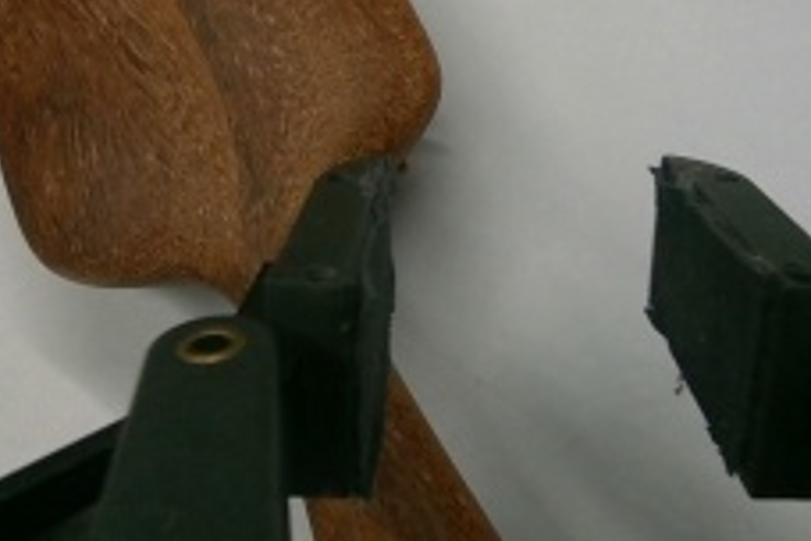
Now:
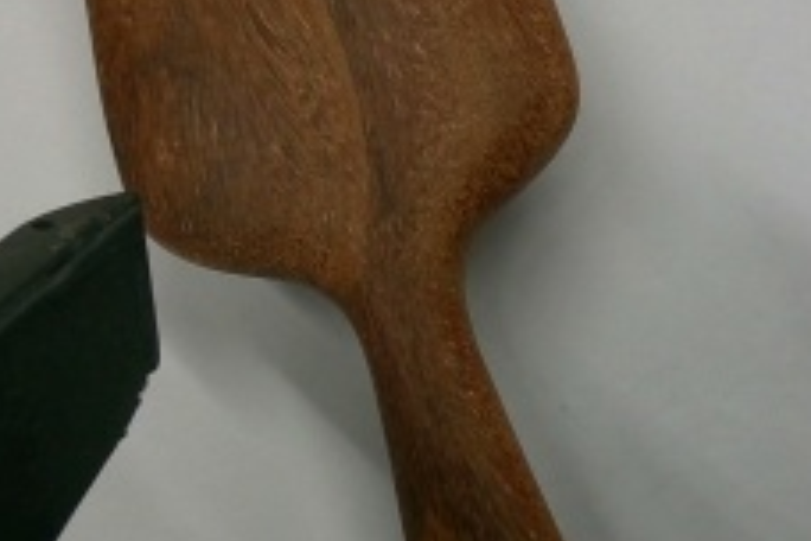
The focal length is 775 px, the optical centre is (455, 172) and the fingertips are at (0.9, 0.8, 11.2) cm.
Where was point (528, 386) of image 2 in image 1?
[440, 365]
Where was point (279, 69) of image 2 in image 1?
[150, 88]
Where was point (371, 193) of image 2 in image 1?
[242, 182]
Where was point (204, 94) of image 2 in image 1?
[84, 123]
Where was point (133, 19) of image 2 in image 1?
[19, 74]
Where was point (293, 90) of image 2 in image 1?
[163, 104]
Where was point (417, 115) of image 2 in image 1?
[279, 106]
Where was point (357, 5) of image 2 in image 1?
[218, 23]
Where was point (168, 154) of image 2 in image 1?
[55, 183]
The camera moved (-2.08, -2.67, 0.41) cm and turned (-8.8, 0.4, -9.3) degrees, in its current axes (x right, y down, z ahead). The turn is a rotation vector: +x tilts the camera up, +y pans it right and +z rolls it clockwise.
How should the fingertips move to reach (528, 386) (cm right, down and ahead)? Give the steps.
Same point in image 1: (440, 365)
Lens distortion: small
Without the rotation = (440, 365) rotated by (8.8, -0.4, 9.3) degrees = (414, 238)
Parallax in y = 238 - 386 = -148 px
Pixels from centre = 238 - 172 = 66 px
Depth = (focal length × move down - pixels from centre × move ahead) / parallax = (775 × (-2.67) - 66 × 0.41) / (-148) = (-2069.25 - 27.06) / (-148) = -2096.31 / (-148) = 14.2 cm
Right of the camera = (x - centre x) × depth / focal length = (528 - 455) × 14.2 / 775 = 1.3 cm
Down from the camera = (y - centre y) × depth / focal length = (386 - 172) × 14.2 / 775 = 3.9 cm
From the fingertips = (right, down, depth) - fingertips = (1.3, 3.9, 14.2) - (0.9, 0.8, 11.2) = (0.4, 3.1, 3.0) cm
Would the fingertips close on that exact spot? no
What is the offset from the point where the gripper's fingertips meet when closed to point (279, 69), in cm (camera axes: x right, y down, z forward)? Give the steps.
Same point in image 1: (150, 88)
Lens distortion: small
Without the rotation = (150, 88) rotated by (8.8, -0.4, 9.3) degrees = (161, -87)
Parallax in y = -87 - 69 = -156 px
Pixels from centre = -87 - 172 = -259 px
Depth = (focal length × move down - pixels from centre × move ahead) / parallax = (775 × (-2.67) - (-259) × 0.41) / (-156) = (-2069.25 - (-106.19)) / (-156) = -1963.06 / (-156) = 12.6 cm
Right of the camera = (x - centre x) × depth / focal length = (279 - 455) × 12.6 / 775 = -2.9 cm
Down from the camera = (y - centre y) × depth / focal length = (69 - 172) × 12.6 / 775 = -1.7 cm
From the fingertips = (right, down, depth) - fingertips = (-2.9, -1.7, 12.6) - (0.9, 0.8, 11.2) = (-3.8, -2.5, 1.4) cm
Would the fingertips close on that exact spot? no
